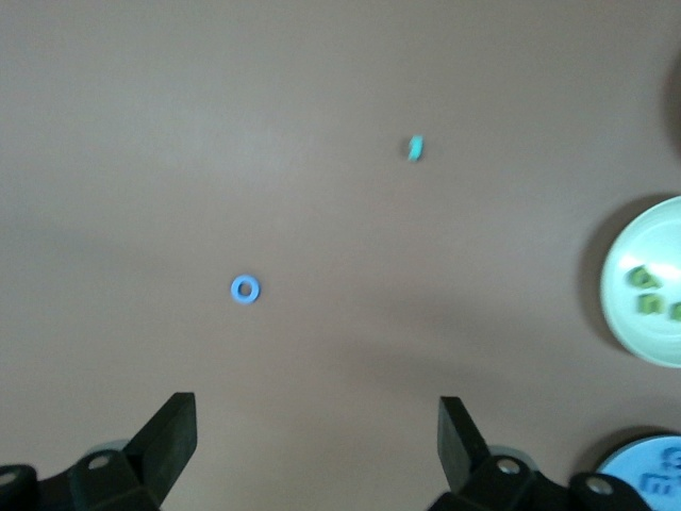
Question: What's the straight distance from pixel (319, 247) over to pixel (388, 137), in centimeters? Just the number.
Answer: 14.4

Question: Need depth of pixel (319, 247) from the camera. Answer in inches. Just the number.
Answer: 18.6

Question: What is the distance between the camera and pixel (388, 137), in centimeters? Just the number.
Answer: 45.4

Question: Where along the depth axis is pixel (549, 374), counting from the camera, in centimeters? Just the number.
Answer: 48.9

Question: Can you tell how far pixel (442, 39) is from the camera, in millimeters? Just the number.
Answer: 439

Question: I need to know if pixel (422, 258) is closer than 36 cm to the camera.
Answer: no

